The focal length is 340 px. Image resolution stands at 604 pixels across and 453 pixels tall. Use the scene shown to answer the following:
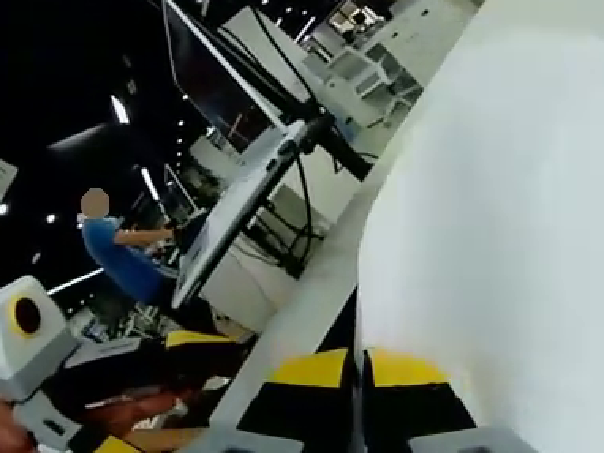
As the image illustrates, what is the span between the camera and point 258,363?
1.245 ft

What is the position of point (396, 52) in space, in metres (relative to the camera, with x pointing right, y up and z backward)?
(0.742, 1.438, -2.413)

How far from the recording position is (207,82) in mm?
445

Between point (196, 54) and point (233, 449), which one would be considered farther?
point (196, 54)

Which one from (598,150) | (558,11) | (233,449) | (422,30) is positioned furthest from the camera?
(422,30)

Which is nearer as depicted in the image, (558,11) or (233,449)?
(233,449)

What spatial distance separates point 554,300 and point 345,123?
380.5 cm

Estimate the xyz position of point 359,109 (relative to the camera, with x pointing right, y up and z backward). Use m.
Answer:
(0.579, 1.212, -3.277)

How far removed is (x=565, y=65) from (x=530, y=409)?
316 millimetres

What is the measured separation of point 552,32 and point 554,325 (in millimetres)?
393

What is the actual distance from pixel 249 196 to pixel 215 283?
55.81 inches

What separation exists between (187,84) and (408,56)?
2383mm

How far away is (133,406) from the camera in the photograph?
0.20m

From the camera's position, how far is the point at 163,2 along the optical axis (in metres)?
0.32

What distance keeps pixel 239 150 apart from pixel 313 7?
17.068ft

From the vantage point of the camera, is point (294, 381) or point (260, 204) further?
point (260, 204)

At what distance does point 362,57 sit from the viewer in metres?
2.73

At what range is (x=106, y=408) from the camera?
0.19 meters

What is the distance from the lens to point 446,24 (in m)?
1.90

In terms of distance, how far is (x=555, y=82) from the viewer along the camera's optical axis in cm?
22.6

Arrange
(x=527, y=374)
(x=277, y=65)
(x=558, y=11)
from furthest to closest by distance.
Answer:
(x=277, y=65) → (x=558, y=11) → (x=527, y=374)

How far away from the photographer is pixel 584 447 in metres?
0.07

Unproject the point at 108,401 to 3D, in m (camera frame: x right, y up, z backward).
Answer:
(-0.145, -0.127, -0.188)
